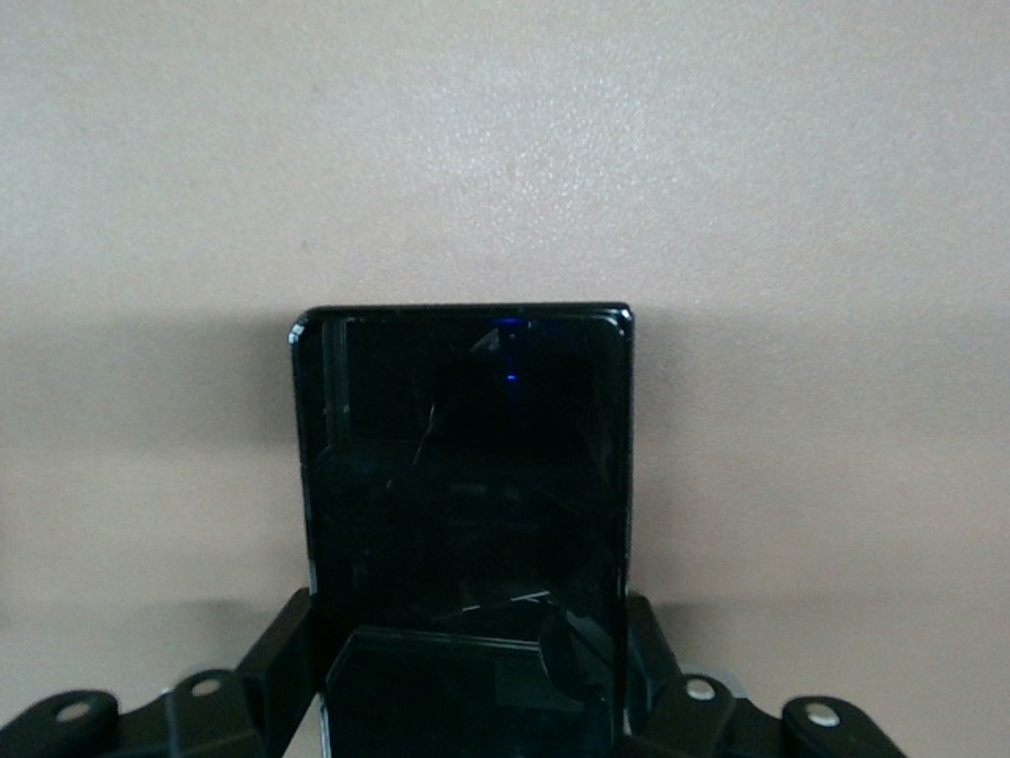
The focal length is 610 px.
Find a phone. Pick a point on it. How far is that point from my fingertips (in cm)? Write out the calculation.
Where the fingertips would meet: pixel (471, 617), depth ~ 16.4 cm
Phone: pixel (464, 430), depth ~ 12.4 cm
Forward = object depth - fingertip depth = 12.4 - 16.4 = -4.0 cm
Right of the fingertips ~ 0.1 cm
Down from the fingertips ~ -5.3 cm
Distance = sqrt(forward**2 + right**2 + down**2) = sqrt((-4.0)**2 + 0.1**2 + (-5.3)**2) = 6.6 cm
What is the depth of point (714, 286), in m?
0.133
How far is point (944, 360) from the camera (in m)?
0.137
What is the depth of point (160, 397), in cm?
13.6
